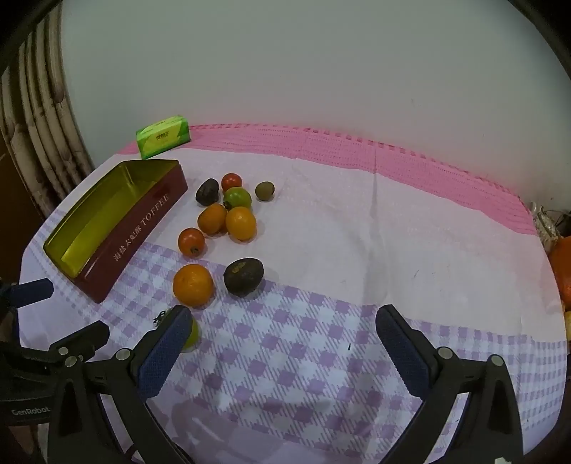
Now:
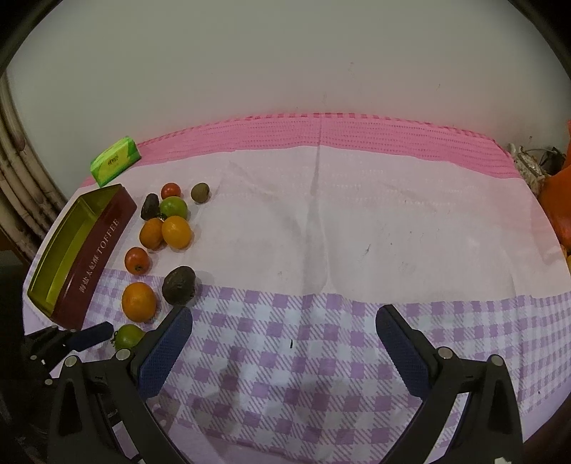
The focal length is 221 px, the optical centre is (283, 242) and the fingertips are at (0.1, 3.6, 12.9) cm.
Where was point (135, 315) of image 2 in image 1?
[189, 298]
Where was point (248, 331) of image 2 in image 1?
[311, 331]
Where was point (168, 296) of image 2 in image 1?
[235, 285]
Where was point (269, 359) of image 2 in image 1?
[328, 358]
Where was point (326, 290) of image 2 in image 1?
[385, 302]
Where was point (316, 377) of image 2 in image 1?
[373, 377]
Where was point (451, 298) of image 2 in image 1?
[473, 326]
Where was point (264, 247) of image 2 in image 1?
[330, 256]
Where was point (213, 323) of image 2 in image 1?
[275, 318]
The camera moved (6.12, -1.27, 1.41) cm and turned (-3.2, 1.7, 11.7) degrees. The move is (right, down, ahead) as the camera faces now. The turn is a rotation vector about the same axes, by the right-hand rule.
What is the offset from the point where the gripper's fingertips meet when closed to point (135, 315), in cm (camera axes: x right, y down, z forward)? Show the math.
In image 1: (189, 298)
Lens distortion: too large to triangulate
Depth ≈ 16.3 cm
Right of the camera ≈ -13.8 cm
Down from the camera ≈ 6.8 cm
Offset = (right, down, depth) - fingertips = (-13.8, 6.8, 16.3) - (0.1, 3.6, 12.9) = (-13.9, 3.2, 3.4) cm
If I closed now, would that point be between the fingertips? no
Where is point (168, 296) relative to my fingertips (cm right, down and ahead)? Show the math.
In image 1: (235, 285)
Lens distortion: too large to triangulate
Depth ≈ 17.5 cm
Right of the camera ≈ -10.3 cm
Down from the camera ≈ 4.9 cm
Offset = (right, down, depth) - fingertips = (-10.3, 4.9, 17.5) - (0.1, 3.6, 12.9) = (-10.4, 1.3, 4.6) cm
If I closed now, would that point be between the fingertips? no
